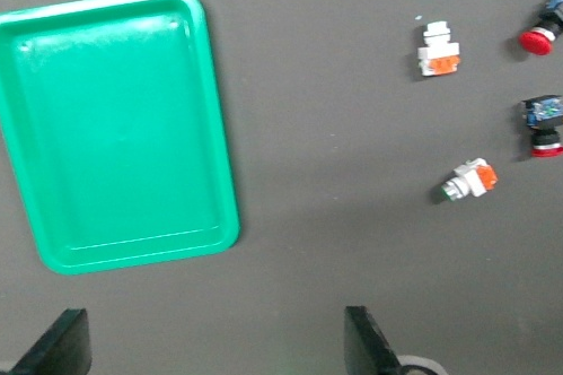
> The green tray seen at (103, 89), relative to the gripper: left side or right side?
left
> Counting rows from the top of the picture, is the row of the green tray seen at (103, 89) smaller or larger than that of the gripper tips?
smaller
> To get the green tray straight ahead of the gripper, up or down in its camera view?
up
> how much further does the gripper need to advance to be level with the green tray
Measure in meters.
0.393
